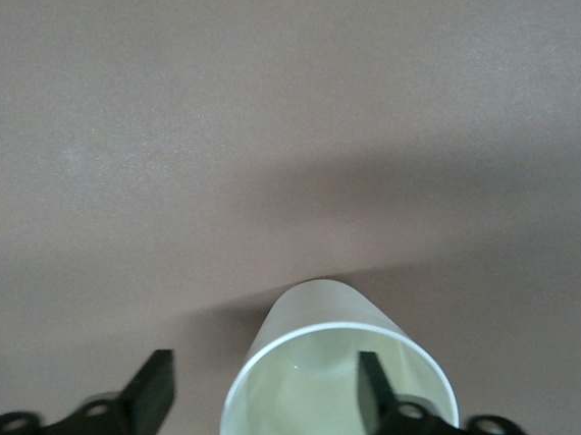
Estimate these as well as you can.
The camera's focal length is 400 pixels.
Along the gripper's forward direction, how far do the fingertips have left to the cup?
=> 1.1cm
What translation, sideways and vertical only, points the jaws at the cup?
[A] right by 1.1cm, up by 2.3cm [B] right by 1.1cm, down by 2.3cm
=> B
